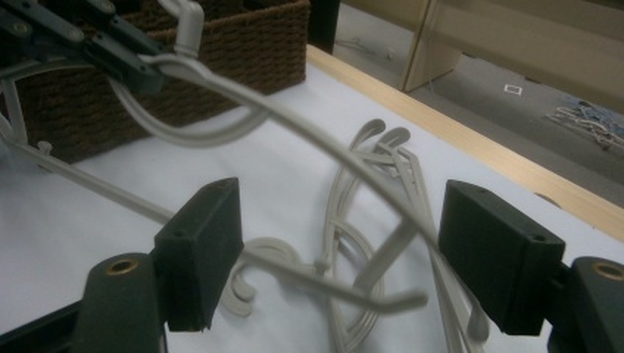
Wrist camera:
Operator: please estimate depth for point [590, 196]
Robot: It's roughly 16.4in from the lens.
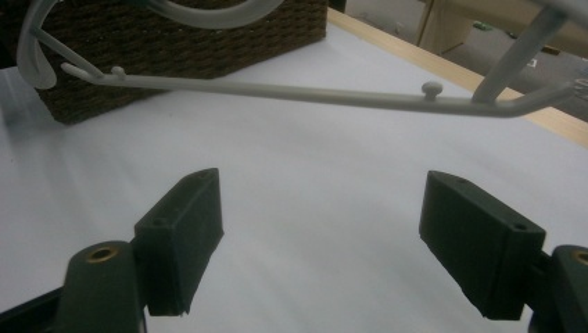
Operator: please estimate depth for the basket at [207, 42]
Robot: It's roughly 14.0in from the lens.
